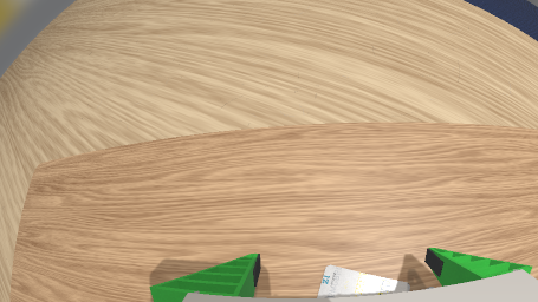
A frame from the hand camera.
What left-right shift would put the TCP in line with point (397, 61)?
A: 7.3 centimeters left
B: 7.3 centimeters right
B
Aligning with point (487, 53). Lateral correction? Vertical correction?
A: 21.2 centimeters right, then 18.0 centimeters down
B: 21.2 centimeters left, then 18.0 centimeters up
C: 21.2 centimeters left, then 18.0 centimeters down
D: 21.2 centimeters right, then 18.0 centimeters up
D
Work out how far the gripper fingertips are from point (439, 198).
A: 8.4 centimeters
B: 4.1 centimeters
A
